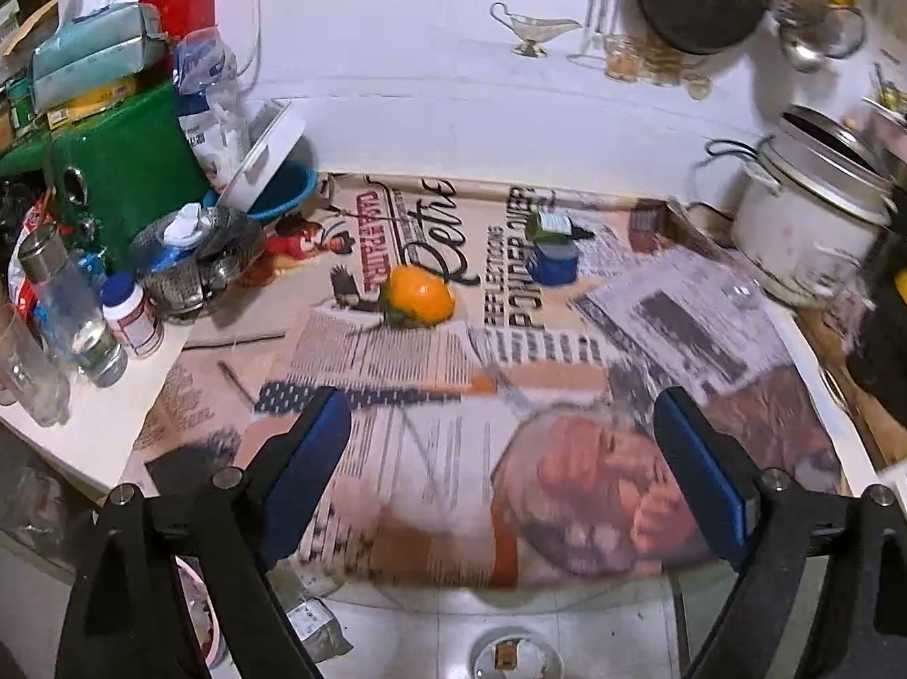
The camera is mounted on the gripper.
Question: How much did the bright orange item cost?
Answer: I can't tell its price from the photo.

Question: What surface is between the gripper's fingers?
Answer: A newspaper-print covering

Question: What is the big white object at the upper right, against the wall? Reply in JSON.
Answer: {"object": "cooking pot"}

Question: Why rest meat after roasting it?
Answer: Resting helps the meat hold on to more of its juices when it is cut.

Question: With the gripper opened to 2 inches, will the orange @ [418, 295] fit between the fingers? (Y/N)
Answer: N

